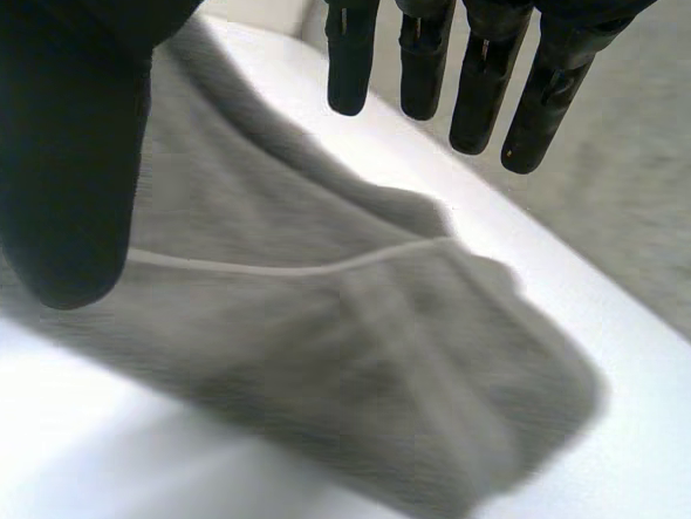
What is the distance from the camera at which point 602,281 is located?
60.9cm

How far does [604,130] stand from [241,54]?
52.2 cm

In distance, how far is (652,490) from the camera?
363 millimetres

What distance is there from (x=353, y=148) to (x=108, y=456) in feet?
1.538

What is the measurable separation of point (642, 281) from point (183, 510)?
24.07 inches

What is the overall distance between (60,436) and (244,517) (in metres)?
0.094

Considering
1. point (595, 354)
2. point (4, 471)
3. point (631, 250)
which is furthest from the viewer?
point (631, 250)

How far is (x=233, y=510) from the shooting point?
0.707 feet

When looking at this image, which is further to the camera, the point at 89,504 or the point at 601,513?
the point at 601,513

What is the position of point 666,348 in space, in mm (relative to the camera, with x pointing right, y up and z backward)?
(375, -104, -541)

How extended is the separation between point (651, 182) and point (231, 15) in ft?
2.311

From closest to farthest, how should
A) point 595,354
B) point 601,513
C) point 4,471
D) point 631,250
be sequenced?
point 4,471 → point 601,513 → point 595,354 → point 631,250

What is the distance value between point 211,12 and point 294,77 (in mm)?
209

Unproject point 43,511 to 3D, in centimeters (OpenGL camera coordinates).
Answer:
(-12.6, -10.5, -18.7)

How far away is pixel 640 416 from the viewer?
1.380ft

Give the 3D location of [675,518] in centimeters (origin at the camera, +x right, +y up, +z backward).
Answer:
(25.0, -19.6, -35.1)

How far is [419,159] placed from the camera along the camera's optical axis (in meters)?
0.668

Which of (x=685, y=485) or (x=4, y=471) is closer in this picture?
(x=4, y=471)

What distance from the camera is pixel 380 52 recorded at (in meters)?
0.814

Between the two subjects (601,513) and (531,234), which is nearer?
(601,513)

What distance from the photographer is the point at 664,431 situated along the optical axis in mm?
420

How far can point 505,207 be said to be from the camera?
66.7cm

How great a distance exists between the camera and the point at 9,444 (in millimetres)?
201
